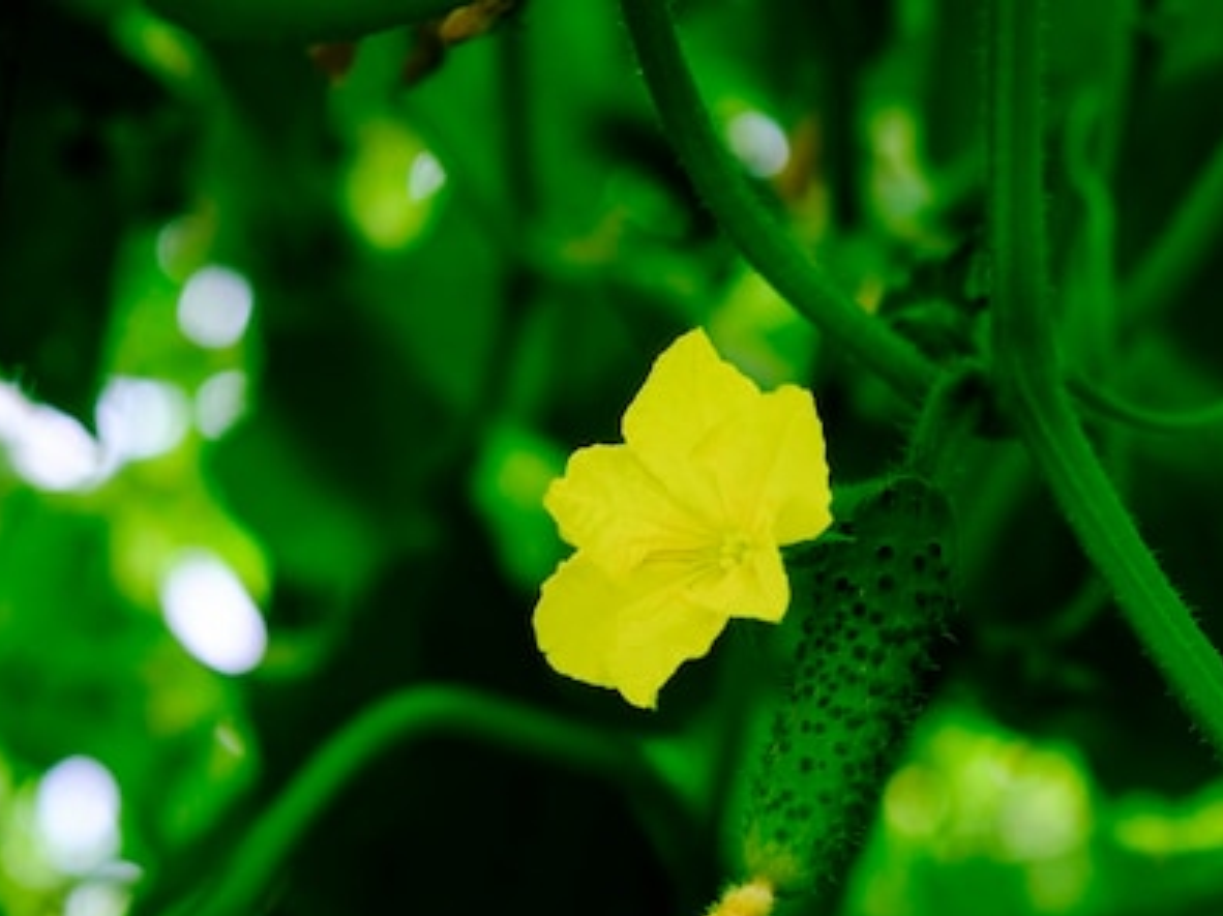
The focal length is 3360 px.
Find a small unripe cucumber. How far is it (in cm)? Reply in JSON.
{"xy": [852, 681], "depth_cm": 41.5}
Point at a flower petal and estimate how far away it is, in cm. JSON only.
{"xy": [622, 625], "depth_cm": 41.1}
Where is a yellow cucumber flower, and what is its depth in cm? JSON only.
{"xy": [681, 523], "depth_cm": 40.7}
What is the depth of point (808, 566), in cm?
43.4
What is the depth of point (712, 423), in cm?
40.1
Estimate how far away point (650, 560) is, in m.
0.41
